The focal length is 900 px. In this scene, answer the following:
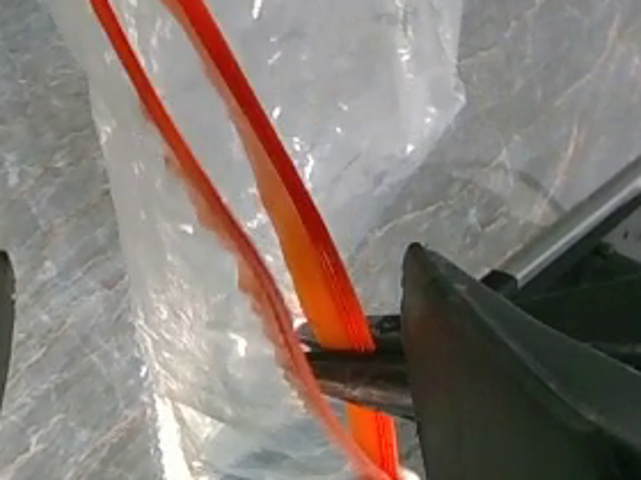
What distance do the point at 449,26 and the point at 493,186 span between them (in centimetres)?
11.3

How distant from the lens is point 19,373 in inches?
11.34

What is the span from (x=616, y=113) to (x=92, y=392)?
0.40m

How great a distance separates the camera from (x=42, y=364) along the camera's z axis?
294 millimetres

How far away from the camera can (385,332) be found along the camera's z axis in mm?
183

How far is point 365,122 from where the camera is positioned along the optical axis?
1.255ft

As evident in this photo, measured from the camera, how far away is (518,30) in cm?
45.6

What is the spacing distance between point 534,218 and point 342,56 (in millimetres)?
230

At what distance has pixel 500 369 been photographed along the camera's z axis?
4.00 inches

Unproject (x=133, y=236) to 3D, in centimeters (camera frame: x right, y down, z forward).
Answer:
(-6.3, -0.1, 30.0)

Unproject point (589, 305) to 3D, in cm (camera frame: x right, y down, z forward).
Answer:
(4.7, 1.1, 16.7)

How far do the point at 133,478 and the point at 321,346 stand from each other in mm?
193

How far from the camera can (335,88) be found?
1.179ft

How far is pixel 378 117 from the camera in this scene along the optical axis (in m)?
0.39

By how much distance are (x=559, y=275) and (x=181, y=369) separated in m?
0.31

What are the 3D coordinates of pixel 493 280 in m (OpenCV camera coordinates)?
(0.098, 0.022, 0.534)

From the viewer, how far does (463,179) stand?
0.46 metres
